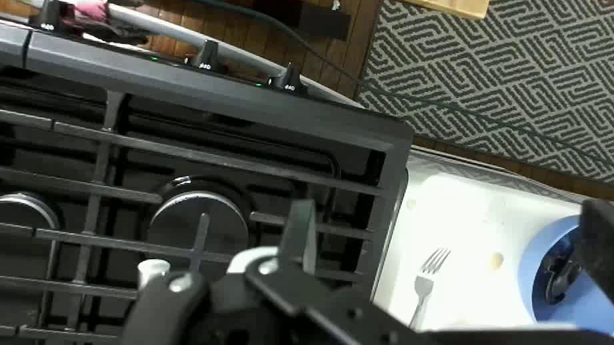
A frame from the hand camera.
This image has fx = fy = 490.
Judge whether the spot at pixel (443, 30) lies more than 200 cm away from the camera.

No

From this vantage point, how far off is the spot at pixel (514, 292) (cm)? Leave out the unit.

62.7

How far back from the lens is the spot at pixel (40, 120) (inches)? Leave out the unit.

18.5

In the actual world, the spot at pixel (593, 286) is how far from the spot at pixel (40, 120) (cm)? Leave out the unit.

69.6

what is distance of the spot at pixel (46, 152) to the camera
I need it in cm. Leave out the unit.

50.3

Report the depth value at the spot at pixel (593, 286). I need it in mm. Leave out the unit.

651

